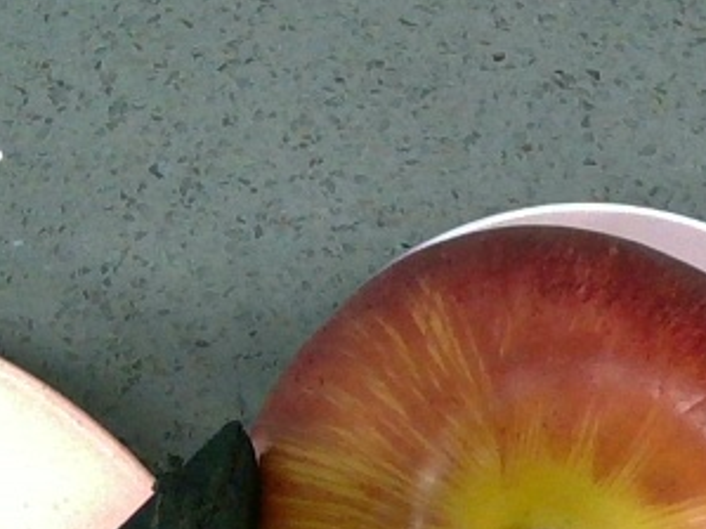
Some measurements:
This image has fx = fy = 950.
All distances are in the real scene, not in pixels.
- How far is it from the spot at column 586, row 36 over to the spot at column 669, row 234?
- 0.092 m
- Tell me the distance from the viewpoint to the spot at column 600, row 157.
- 0.226 m
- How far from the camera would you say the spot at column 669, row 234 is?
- 0.167 m
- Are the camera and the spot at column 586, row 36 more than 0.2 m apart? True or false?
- true
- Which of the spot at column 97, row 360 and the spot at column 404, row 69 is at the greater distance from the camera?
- the spot at column 404, row 69
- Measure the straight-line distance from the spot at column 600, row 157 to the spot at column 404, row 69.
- 0.054 m
